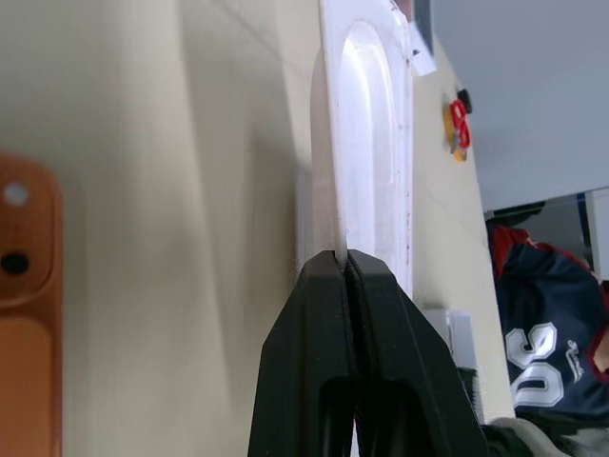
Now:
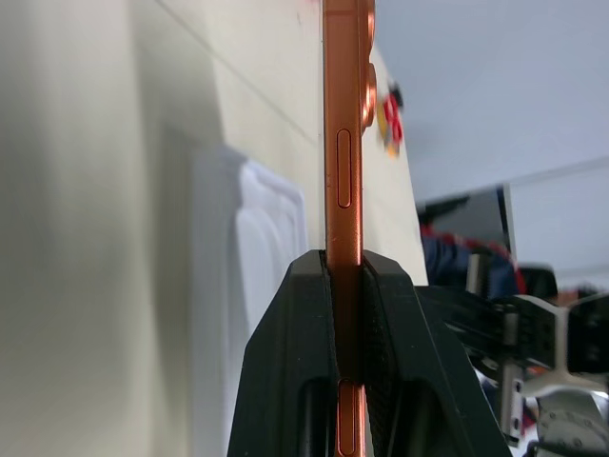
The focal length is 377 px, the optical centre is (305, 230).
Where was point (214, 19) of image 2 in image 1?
[286, 31]
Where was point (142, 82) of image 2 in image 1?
[222, 91]
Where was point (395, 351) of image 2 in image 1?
on the gripper
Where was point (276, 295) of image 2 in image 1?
on the gripper
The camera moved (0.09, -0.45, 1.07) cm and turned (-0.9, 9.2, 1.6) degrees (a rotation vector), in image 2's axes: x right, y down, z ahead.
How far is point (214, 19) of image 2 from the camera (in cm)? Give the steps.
In image 1: (286, 31)
Lens distortion: small
With the camera's turn undone = (286, 31) rotated by (0.9, -9.2, -1.6) degrees = (218, 20)
Disparity in x = 218 - 214 = 4 px, too small to triangulate
Depth: about 25.0 cm
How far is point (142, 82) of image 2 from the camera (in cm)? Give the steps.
In image 1: (222, 91)
Lens distortion: small
With the camera's turn undone = (222, 91) rotated by (0.9, -9.2, -1.6) degrees = (151, 80)
Disparity in x = 151 - 142 = 9 px, too small to triangulate
Depth: about 18.2 cm
